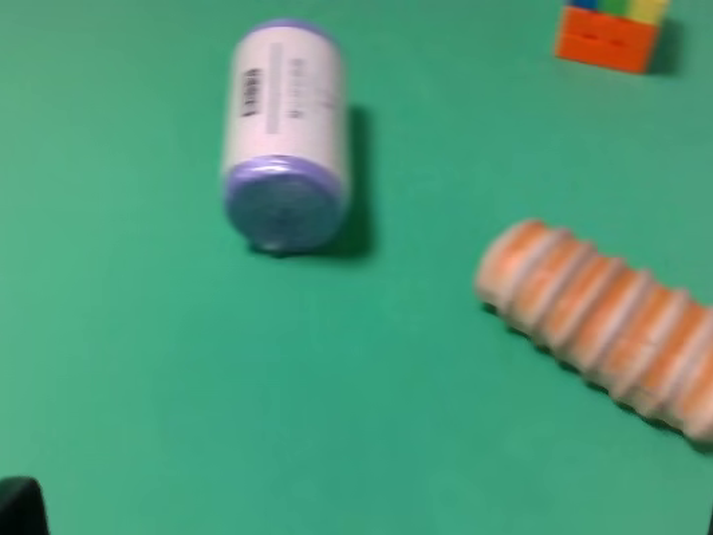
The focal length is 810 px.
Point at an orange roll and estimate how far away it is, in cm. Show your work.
Pixel: (664, 351)
Opposite edges: (600, 384), (656, 280)
Size in the image = √((656 − 600)² + (384 − 280)²) = 118 px
Physical size ≈ 5.5 cm
Distance from the camera = focal length × physical size ÷ size in the image = 810 × 5.5 ÷ 118 = 37.8 cm
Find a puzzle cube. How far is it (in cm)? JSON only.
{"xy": [610, 34], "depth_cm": 50.7}
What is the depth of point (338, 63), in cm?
44.7
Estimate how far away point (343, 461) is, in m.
0.370
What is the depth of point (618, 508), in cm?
36.5
